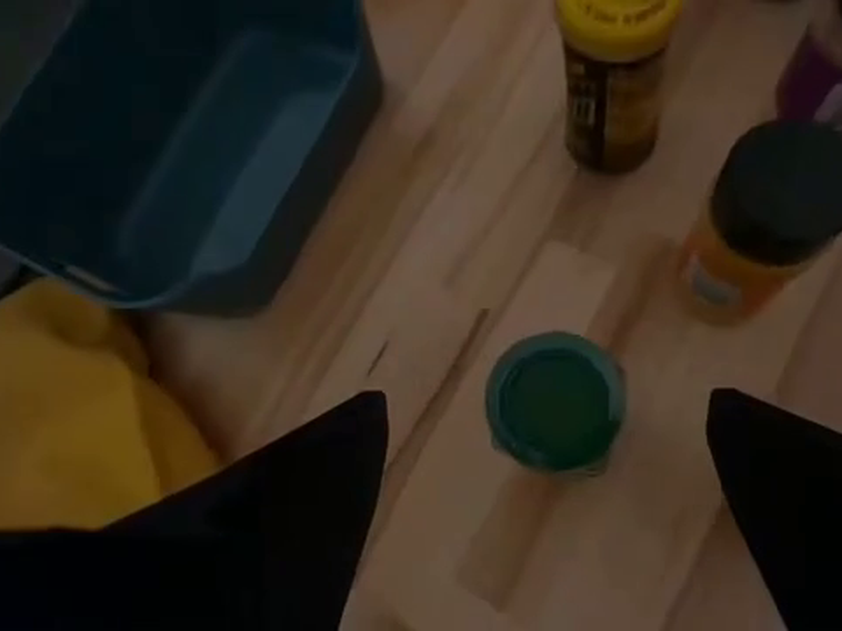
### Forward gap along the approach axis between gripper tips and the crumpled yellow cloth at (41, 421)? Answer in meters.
0.150 m

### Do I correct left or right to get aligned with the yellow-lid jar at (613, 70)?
Right

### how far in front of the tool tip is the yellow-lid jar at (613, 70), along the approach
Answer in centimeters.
14.9 cm

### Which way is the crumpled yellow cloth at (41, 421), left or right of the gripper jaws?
Left

